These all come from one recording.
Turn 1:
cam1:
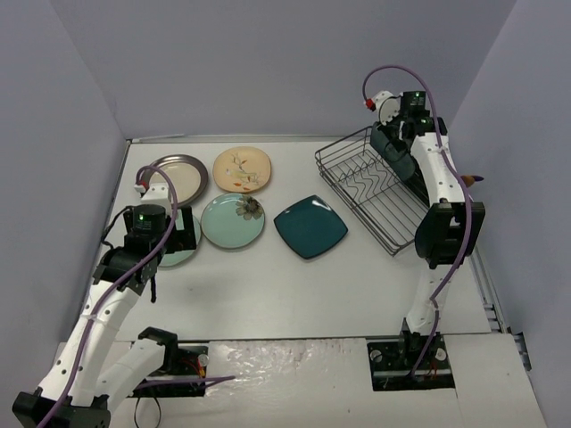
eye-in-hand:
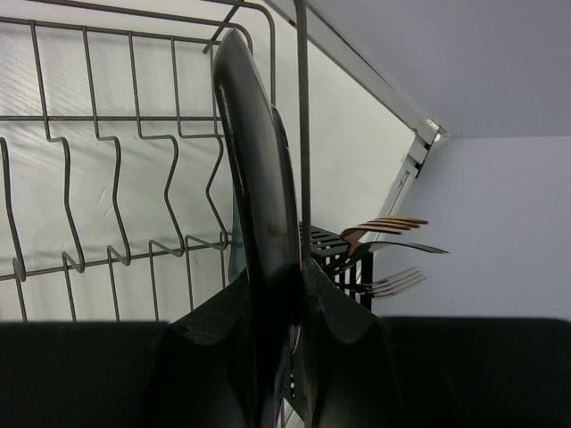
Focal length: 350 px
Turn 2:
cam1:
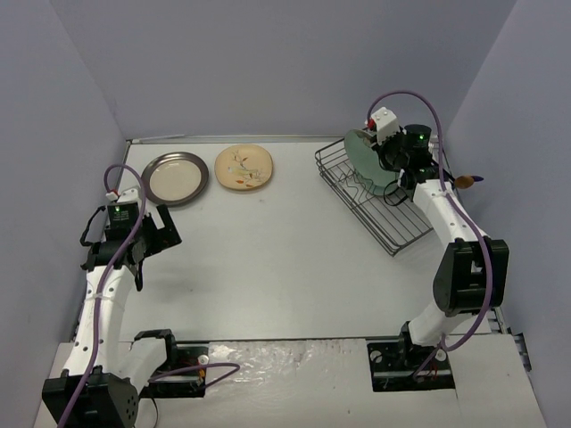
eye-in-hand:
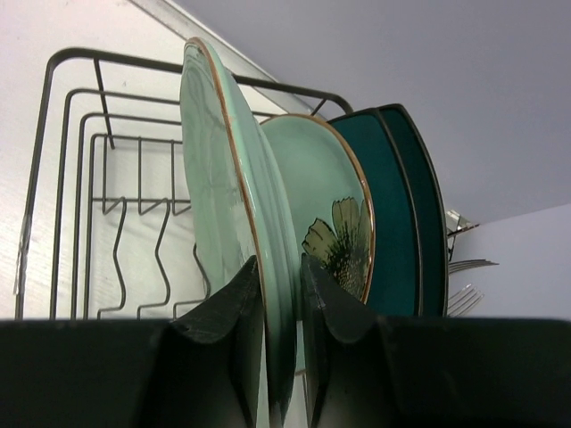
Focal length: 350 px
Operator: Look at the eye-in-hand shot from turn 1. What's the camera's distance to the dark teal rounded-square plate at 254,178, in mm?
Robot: 95
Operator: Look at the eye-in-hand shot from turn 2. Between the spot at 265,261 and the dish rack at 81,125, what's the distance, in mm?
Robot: 282
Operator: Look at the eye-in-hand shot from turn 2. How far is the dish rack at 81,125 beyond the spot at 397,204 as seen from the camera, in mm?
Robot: 83
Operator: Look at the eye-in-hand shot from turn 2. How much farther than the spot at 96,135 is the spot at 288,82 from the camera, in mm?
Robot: 121
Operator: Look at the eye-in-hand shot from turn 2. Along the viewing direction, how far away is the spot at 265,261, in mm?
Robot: 114
